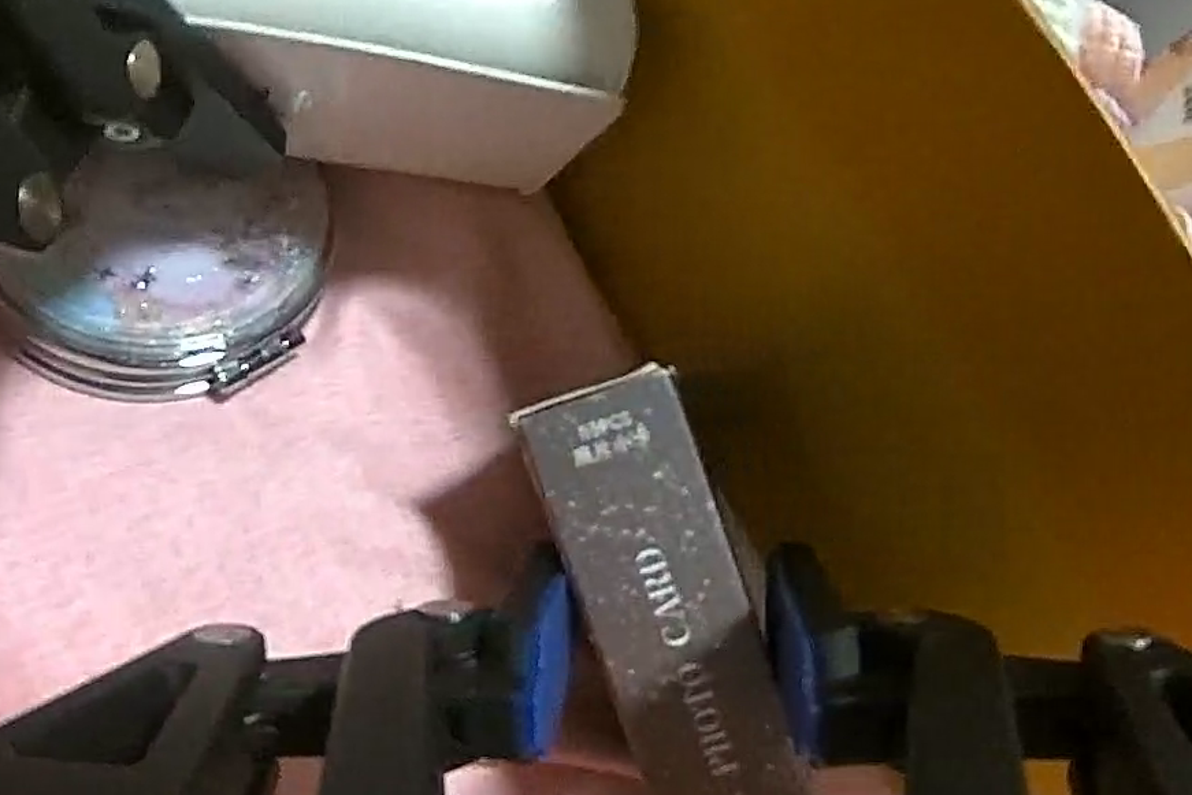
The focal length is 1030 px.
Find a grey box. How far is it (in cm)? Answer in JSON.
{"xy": [637, 517], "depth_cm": 12.8}
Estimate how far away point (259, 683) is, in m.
0.084
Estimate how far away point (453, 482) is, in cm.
18.2
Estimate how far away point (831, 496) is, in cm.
17.4
